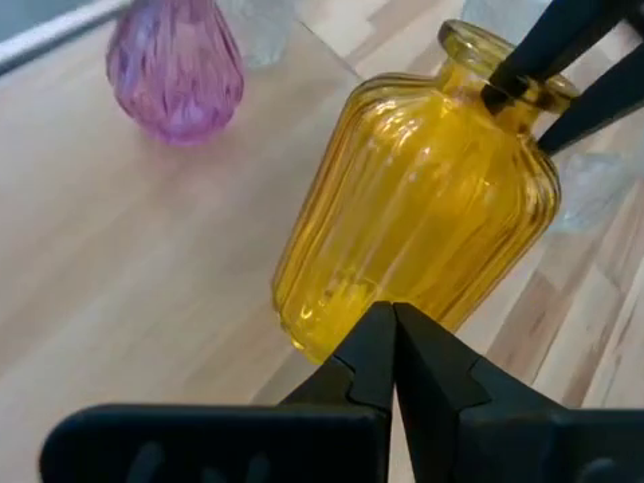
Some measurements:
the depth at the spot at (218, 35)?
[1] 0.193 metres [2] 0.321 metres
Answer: 1
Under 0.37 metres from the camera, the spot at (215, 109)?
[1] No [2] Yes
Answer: 2
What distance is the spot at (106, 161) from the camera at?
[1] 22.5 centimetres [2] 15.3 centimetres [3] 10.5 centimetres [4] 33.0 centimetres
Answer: 1
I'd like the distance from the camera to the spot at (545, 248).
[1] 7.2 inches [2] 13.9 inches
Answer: 2
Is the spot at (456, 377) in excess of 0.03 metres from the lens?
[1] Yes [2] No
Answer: 1
